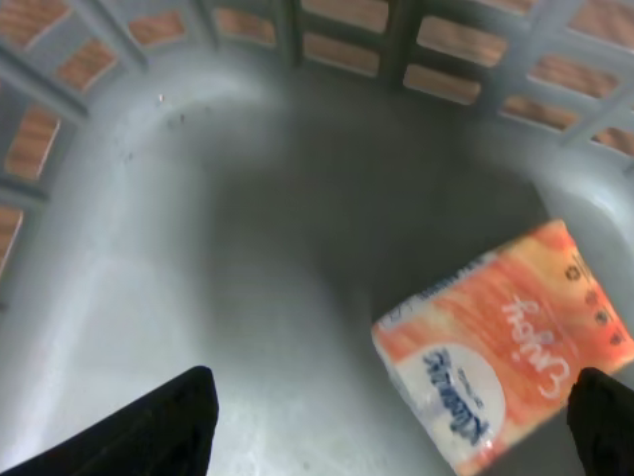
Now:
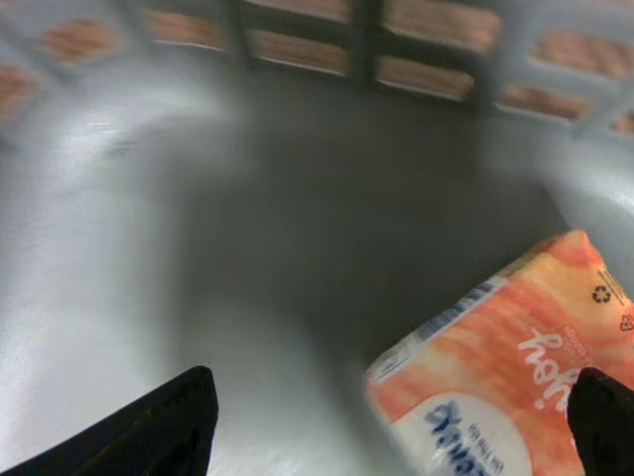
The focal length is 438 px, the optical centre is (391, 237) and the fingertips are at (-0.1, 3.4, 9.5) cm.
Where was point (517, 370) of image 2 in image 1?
[499, 328]
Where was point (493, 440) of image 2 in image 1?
[476, 382]
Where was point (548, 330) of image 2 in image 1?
[528, 298]
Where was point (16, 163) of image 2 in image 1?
[90, 126]
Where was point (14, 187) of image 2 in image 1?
[85, 146]
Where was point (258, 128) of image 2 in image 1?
[297, 114]
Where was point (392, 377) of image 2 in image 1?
[397, 327]
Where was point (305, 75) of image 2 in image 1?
[342, 74]
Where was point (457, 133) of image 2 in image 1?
[463, 133]
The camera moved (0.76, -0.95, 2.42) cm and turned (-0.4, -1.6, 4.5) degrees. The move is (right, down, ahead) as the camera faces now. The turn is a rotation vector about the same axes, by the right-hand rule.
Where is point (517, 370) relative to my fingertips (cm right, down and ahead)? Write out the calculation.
Same point in image 1: (499, 328)
Lens distortion: small
With the camera's turn undone = (499, 328) rotated by (0.4, 1.6, -4.5) degrees = (519, 316)
Disparity in y = 316 − 370 = -54 px
Pixels from centre = 316 − 237 = 79 px
Depth = (focal length × move down − pixels from centre × move ahead) / disparity = (438 × (-0.95) − 79 × 2.42) / (-54) = (-416.1 − 191.18) / (-54) = -607.28 / (-54) = 11.2 cm
Right of the camera = (x − centre x) × depth / focal length = (517 − 391) × 11.2 / 438 = 3.2 cm
Down from the camera = (y − centre y) × depth / focal length = (370 − 237) × 11.2 / 438 = 3.4 cm
Offset = (right, down, depth) − fingertips = (3.2, 3.4, 11.2) − (-0.1, 3.4, 9.5) = (3.3, 0.0, 1.7) cm
Between the fingers? maybe
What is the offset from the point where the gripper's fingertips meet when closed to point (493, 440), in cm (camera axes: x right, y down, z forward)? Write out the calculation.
Same point in image 1: (476, 382)
Lens distortion: small
With the camera's turn undone = (476, 382) rotated by (0.4, 1.6, -4.5) degrees = (500, 372)
Disparity in y = 372 − 440 = -68 px
Pixels from centre = 372 − 237 = 135 px
Depth = (focal length × move down − pixels from centre × move ahead) / disparity = (438 × (-0.95) − 135 × 2.42) / (-68) = (-416.1 − 326.7) / (-68) = -742.8 / (-68) = 10.9 cm
Right of the camera = (x − centre x) × depth / focal length = (493 − 391) × 10.9 / 438 = 2.5 cm
Down from the camera = (y − centre y) × depth / focal length = (440 − 237) × 10.9 / 438 = 5.1 cm
Offset = (right, down, depth) − fingertips = (2.5, 5.1, 10.9) − (-0.1, 3.4, 9.5) = (2.6, 1.7, 1.4) cm
Between the fingers? no
